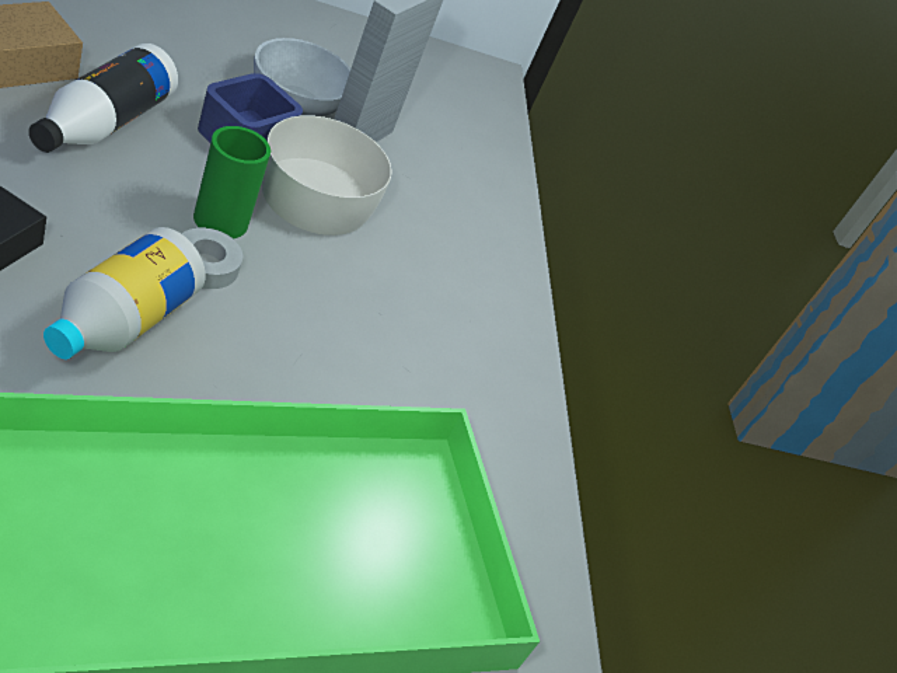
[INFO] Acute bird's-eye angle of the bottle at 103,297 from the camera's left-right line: 62°
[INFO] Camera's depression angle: 41°
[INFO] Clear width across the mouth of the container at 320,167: 13.1 cm
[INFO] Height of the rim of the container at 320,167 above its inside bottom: 5.2 cm
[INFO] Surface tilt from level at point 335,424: 90°
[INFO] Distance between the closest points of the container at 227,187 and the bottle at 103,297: 8.9 cm
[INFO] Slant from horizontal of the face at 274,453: 0°
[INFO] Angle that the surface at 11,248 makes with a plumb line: 0°
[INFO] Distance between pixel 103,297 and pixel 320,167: 38.2 cm
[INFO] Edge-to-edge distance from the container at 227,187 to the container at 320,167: 2.7 cm
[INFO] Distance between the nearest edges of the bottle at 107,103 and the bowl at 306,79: 9.7 cm
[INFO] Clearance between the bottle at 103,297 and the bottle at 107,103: 14.8 cm
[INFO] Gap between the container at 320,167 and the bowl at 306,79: 5.0 cm
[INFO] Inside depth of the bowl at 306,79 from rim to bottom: 4.3 cm
